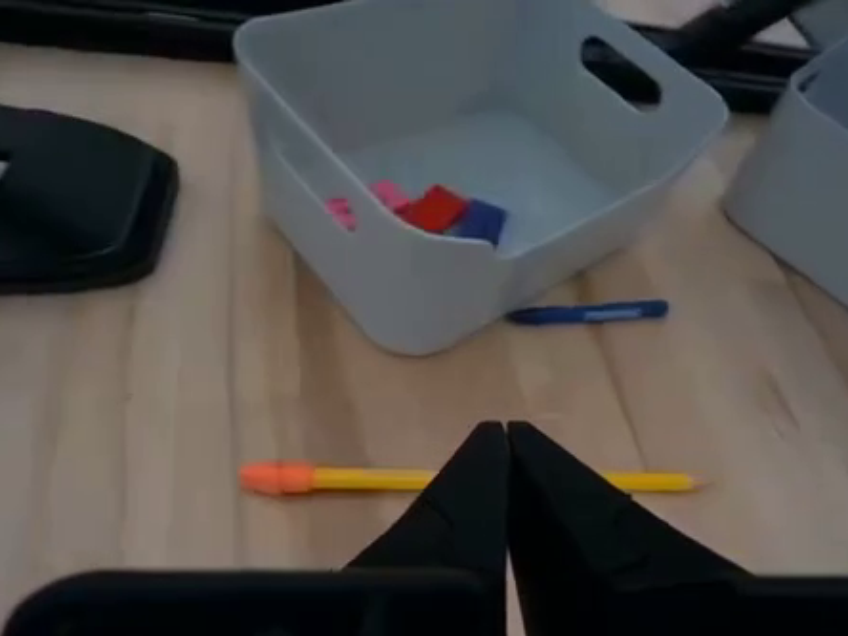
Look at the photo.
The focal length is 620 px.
If the goal is clearance from the yellow pencil near 379,480, is the correct sideways move for the gripper right or left? Return JSON. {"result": "right"}
If the robot picked up the yellow pencil near 379,480, which horizontal direction would it need to carry it to reach the blue pen near 589,310? Return JSON. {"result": "right"}
Suppose the gripper extends 8.6 in forward. Do the fingertips end up short of the point level with the yellow pencil near 379,480? Return JSON. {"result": false}
Is the eraser bin near 474,174 offset from the gripper's forward axis by at most 0.7 in? Return JSON. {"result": false}
If the robot picked up the yellow pencil near 379,480, which way would it have to carry it in the image to reach the eraser bin near 474,174, down or up? Return JSON. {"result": "up"}
Relative to where the yellow pencil near 379,480 is, is the eraser bin near 474,174 farther from the lens or closer to it? Return JSON. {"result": "farther"}
